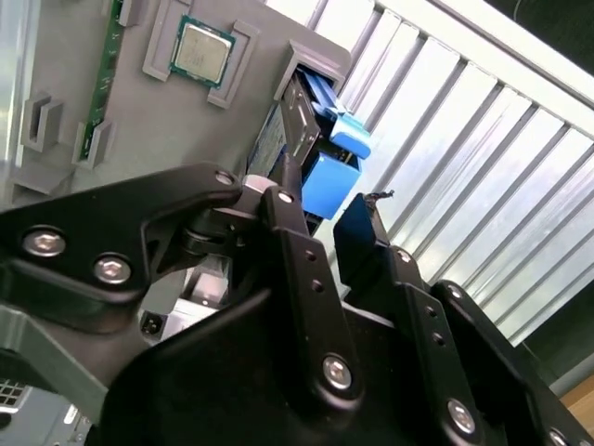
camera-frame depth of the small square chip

About 9.8 inches from the camera.

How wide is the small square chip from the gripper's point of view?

My estimate is 1.4 inches.

